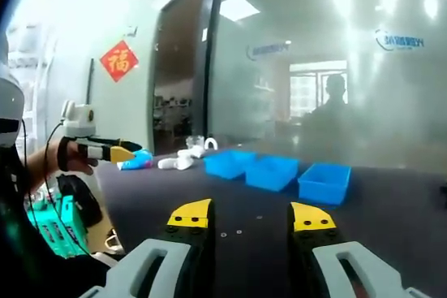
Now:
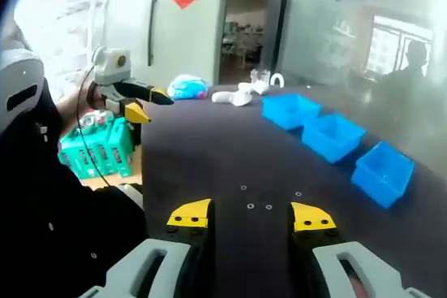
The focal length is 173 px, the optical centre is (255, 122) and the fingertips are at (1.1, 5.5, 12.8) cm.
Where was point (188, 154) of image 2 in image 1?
[153, 210]
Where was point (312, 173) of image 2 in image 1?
[264, 201]
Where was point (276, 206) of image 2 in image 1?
[245, 230]
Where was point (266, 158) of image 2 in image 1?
[221, 201]
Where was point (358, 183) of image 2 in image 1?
[305, 196]
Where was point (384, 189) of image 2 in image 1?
[332, 190]
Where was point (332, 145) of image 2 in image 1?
[274, 176]
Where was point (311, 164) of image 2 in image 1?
[261, 196]
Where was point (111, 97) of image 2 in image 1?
[93, 144]
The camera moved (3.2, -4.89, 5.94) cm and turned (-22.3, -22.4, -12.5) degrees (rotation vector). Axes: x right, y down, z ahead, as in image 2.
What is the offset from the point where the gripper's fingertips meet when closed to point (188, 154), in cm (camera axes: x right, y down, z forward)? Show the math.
Same point in image 1: (153, 210)
Lens distortion: too large to triangulate
Depth by eye ≈ 32.7 cm
Right of the camera ≈ -13.5 cm
Down from the camera ≈ 6.5 cm
From the fingertips = (right, down, depth) − fingertips = (-13.5, 6.5, 32.7) − (1.1, 5.5, 12.8) = (-14.6, 1.0, 19.9) cm
Between the fingers? no
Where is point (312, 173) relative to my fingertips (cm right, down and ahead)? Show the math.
Same point in image 1: (264, 201)
Lens distortion: too large to triangulate
Depth by eye ≈ 32.2 cm
Right of the camera ≈ 11.5 cm
Down from the camera ≈ 10.2 cm
From the fingertips = (right, down, depth) − fingertips = (11.5, 10.2, 32.2) − (1.1, 5.5, 12.8) = (10.4, 4.7, 19.4) cm
Between the fingers? no
